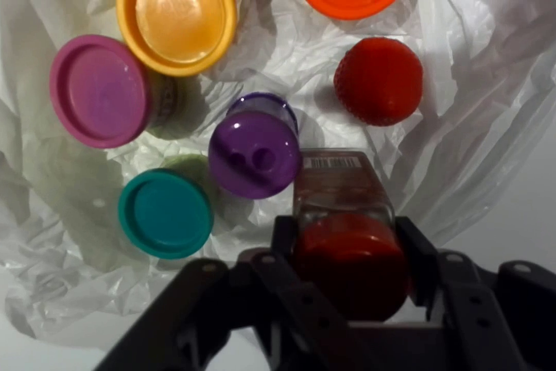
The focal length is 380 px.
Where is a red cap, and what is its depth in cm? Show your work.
Position in the image: (348, 256)
Edges: (313, 223), (402, 304)
Apparent span = √((402 − 313)² + (304 − 223)²) = 120 px
Actual span ≈ 4.4 cm
Depth = focal length × actual span ÷ apparent span = 380 × 4.4 ÷ 120 = 13.9 cm
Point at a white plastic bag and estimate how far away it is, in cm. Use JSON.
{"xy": [32, 188], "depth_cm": 18.1}
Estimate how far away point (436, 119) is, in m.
0.213
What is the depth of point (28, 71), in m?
0.183
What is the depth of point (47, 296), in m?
0.211
